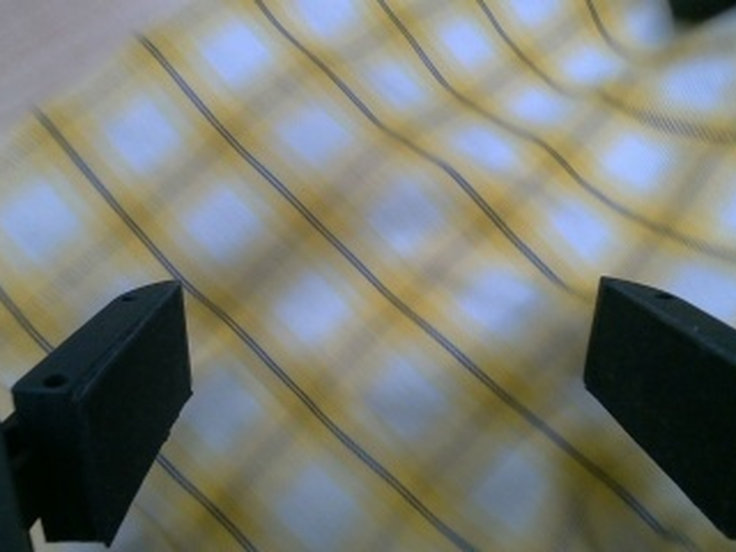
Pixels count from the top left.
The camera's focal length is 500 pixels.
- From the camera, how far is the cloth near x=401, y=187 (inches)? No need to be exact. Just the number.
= 5
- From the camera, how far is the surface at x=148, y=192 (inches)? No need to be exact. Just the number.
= 5
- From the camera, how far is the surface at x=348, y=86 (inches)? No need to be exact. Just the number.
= 5
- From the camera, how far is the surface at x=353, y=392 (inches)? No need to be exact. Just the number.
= 5
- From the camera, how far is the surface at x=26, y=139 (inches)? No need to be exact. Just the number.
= 4
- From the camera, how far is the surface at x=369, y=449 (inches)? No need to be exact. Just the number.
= 4
